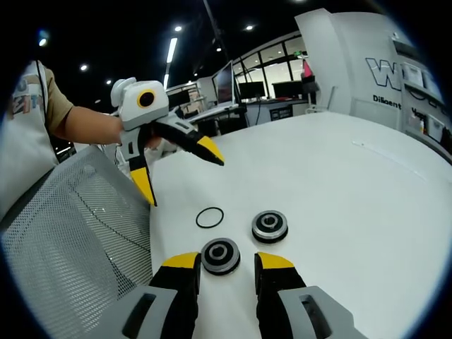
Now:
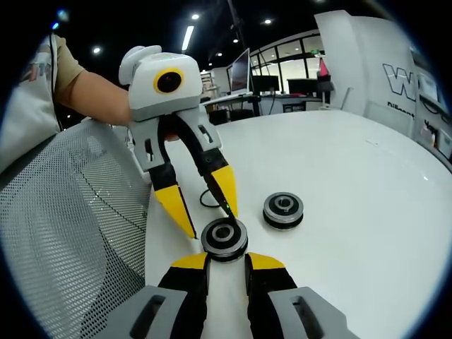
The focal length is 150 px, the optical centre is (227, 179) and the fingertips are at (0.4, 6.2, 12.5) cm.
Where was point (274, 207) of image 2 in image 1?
[261, 226]
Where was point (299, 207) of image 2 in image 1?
[284, 223]
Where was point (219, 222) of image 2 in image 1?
[214, 243]
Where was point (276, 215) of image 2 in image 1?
[263, 232]
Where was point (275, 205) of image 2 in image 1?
[261, 224]
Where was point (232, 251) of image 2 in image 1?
[227, 266]
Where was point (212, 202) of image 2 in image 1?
[206, 222]
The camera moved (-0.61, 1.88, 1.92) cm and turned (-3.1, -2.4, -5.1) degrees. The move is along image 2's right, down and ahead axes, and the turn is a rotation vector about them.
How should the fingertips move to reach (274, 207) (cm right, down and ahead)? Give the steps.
Same point in image 1: (261, 226)
Lens distortion: too large to triangulate
Depth ≈ 14.2 cm
Right of the camera ≈ 4.6 cm
Down from the camera ≈ 2.9 cm
Offset = (right, down, depth) - fingertips = (4.6, 2.9, 14.2) - (0.4, 6.2, 12.5) = (4.2, -3.3, 1.7) cm
Between the fingers? no
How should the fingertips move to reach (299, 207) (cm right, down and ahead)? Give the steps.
Same point in image 1: (284, 223)
Lens distortion: too large to triangulate
Depth ≈ 13.5 cm
Right of the camera ≈ 7.2 cm
Down from the camera ≈ 2.9 cm
Offset = (right, down, depth) - fingertips = (7.2, 2.9, 13.5) - (0.4, 6.2, 12.5) = (6.8, -3.3, 1.0) cm
Between the fingers? no
